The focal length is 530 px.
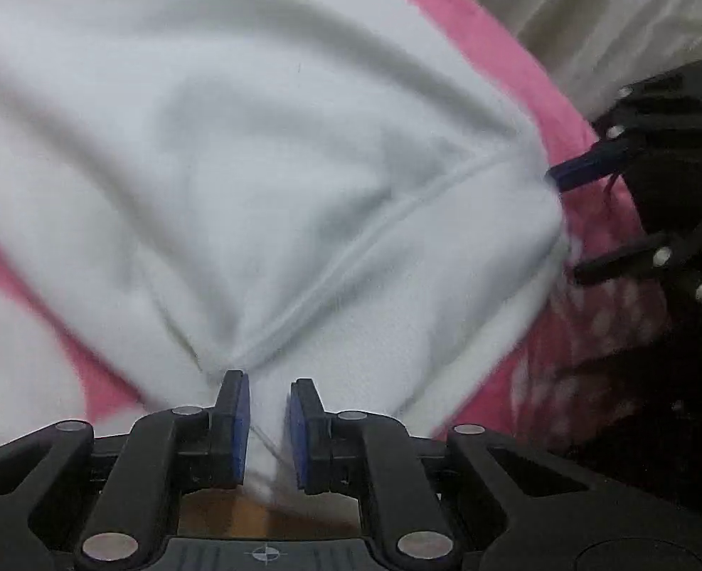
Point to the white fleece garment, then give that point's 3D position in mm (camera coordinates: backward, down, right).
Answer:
(194,83), at (-173, -72, -54)

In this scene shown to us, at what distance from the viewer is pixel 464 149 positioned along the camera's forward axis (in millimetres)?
226

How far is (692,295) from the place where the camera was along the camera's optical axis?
0.205m

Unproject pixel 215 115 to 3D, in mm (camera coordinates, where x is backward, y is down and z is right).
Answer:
(-175, -59, -46)

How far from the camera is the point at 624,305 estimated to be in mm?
292

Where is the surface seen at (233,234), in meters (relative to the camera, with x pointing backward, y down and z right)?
(-0.165, -0.016, -0.037)

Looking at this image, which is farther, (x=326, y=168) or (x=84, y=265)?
(x=326, y=168)

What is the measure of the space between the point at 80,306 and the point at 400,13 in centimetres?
19.0

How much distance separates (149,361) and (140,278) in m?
0.026

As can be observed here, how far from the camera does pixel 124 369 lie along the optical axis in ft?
0.478

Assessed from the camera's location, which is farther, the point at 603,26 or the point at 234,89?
the point at 603,26

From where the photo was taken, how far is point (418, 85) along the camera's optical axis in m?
0.219

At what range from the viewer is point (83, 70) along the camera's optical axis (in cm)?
15.4

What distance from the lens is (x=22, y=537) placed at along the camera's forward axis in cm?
5.2

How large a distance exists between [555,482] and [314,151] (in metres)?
0.144

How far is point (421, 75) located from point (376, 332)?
0.380ft

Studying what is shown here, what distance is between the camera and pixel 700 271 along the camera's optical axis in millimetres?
206

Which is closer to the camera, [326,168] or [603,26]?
[326,168]
